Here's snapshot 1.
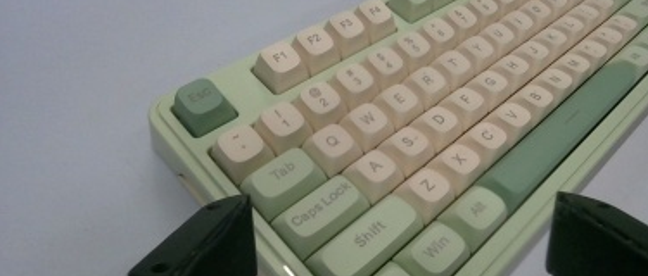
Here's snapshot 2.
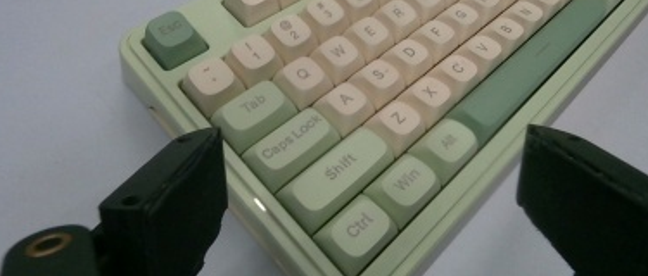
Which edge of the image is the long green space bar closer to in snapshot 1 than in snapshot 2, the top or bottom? bottom
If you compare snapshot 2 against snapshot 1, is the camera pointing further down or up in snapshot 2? down
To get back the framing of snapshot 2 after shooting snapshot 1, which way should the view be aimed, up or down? down
